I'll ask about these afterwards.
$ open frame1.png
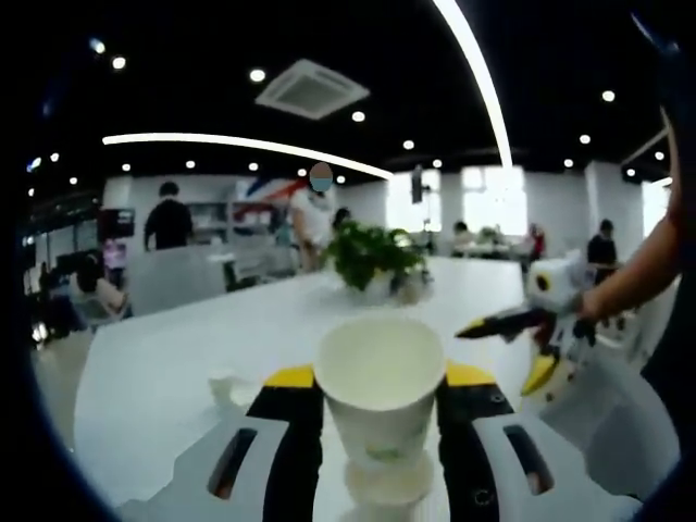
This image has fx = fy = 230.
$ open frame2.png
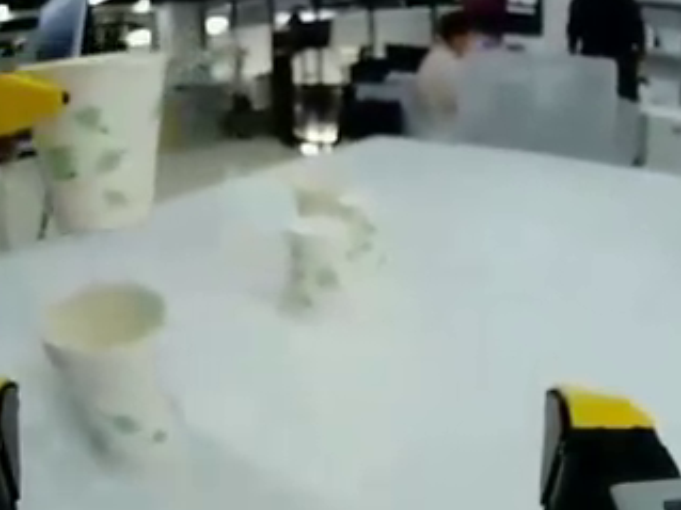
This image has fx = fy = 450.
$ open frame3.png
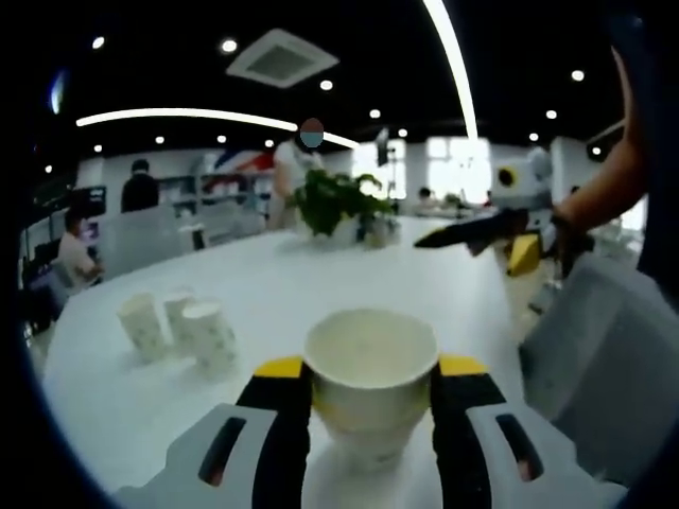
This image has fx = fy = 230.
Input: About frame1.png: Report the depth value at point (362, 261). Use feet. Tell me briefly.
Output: The distance from the camera to point (362, 261) is 2.6 feet.
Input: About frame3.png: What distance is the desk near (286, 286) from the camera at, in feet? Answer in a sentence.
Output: The desk near (286, 286) lies at roughly 1.6 feet from the camera.
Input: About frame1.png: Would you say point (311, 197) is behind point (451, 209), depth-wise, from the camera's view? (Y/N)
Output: N
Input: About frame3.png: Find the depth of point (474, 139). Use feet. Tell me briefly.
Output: Point (474, 139) appears at a camera distance of 14.8 feet.
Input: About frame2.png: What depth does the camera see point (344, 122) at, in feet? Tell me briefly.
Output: Point (344, 122) has a depth from the camera of 15.4 feet.
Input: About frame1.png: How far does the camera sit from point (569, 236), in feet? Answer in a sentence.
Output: As far as I can tell, point (569, 236) is 12.5 feet from the camera.
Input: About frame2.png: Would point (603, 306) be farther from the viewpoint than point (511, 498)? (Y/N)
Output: Y
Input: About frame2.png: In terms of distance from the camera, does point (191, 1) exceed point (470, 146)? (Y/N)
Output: Y
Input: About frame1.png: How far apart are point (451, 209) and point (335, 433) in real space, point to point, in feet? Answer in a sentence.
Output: A straight line from point (451, 209) to point (335, 433) would be 19.4 feet long.
